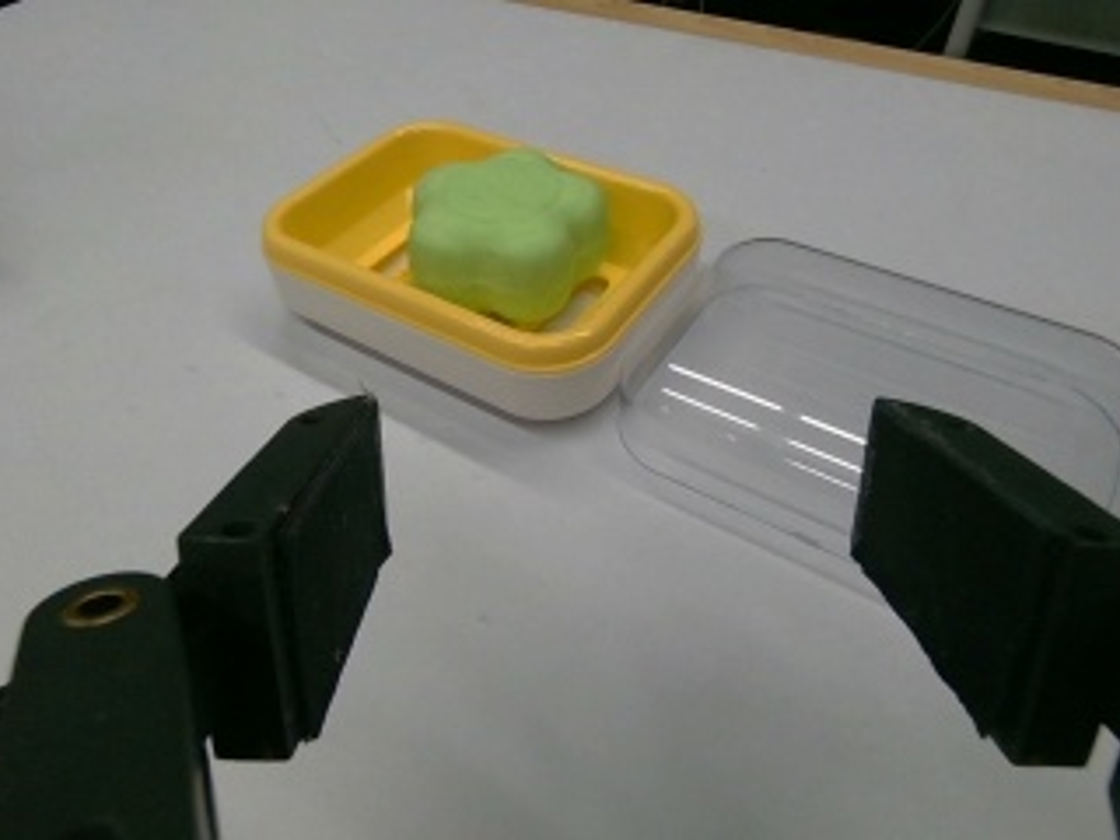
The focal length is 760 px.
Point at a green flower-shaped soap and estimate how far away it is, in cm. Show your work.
Pixel: (509, 236)
Edge pixels: (413, 194), (595, 267)
Size in the image = √((595 − 413)² + (267 − 194)²) = 196 px
Real size ≈ 6.3 cm
Distance = focal length × real size ÷ size in the image = 760 × 6.3 ÷ 196 = 24.4 cm
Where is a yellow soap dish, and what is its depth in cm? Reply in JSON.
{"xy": [544, 372], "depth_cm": 20.6}
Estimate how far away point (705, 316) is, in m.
0.259
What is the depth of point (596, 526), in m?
0.206
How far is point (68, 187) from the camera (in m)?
0.339
